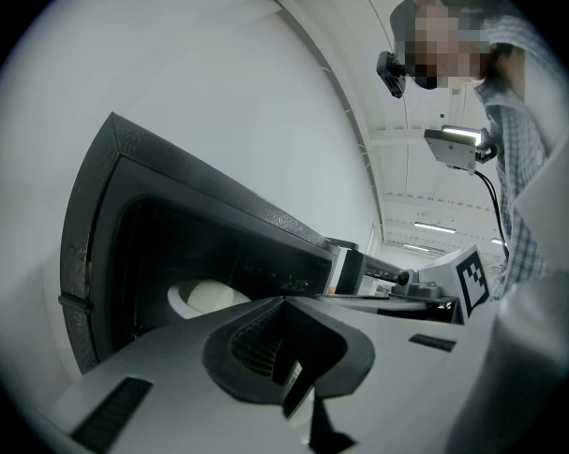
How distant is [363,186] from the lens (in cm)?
197.8

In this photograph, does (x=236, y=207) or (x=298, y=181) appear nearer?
(x=236, y=207)

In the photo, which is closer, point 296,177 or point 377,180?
point 296,177

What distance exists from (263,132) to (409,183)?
3010 mm

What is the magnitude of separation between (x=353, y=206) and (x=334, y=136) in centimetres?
92.4

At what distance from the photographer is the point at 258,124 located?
1.972 ft

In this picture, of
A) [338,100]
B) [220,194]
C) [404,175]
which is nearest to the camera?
[220,194]

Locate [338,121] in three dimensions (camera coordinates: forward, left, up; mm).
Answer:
(1238, -571, 1127)

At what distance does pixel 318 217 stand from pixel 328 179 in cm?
36.4

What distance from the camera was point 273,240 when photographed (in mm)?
141

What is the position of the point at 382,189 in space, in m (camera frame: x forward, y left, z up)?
(2.728, -2.198, 0.848)

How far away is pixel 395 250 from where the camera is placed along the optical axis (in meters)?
3.513

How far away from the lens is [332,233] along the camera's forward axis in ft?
4.384

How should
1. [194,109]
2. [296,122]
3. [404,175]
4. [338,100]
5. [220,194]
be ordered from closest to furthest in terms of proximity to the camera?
[220,194] < [194,109] < [296,122] < [338,100] < [404,175]

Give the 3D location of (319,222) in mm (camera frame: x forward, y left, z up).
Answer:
(1125, -281, 38)

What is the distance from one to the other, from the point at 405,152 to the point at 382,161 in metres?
0.425

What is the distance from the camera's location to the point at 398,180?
7.427 feet

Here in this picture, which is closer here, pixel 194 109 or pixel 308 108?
pixel 194 109

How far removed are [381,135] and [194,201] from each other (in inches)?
90.29

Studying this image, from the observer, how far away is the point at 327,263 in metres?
0.280

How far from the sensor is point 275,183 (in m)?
0.736

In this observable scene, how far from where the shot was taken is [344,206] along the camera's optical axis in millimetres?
1488

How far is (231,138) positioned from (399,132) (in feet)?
6.897
